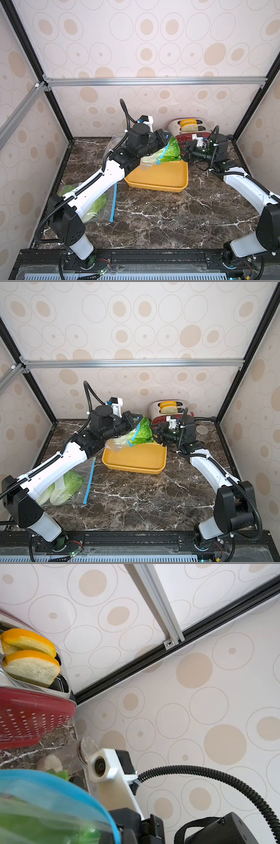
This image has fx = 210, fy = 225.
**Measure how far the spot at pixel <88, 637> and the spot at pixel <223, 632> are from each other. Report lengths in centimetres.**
39.5

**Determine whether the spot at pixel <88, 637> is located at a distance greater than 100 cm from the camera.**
No

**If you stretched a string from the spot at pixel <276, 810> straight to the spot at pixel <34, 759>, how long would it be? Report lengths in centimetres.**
61.2

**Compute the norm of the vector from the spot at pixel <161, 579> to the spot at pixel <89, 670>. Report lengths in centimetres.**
33.5

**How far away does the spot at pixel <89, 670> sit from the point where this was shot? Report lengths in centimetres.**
70.9

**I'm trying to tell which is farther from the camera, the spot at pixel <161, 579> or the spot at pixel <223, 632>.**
spot at pixel <223, 632>

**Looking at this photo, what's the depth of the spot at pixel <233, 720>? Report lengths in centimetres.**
62.1

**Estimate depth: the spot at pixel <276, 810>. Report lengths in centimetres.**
54.4

